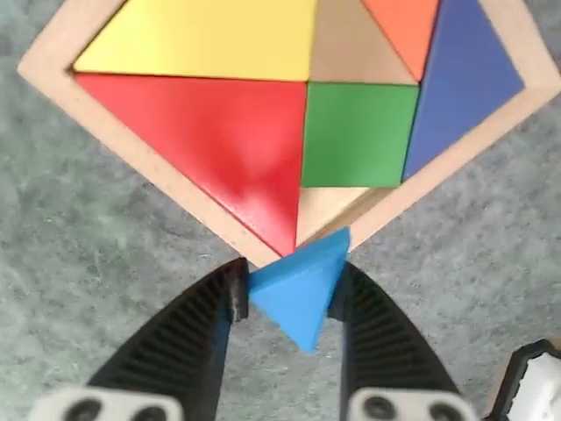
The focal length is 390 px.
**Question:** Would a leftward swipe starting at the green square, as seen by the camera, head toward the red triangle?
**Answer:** yes

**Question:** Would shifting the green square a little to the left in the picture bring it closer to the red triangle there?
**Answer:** yes

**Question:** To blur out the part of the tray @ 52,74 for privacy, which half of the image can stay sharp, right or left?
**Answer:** right

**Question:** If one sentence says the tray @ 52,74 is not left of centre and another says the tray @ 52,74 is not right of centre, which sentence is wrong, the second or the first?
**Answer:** the first

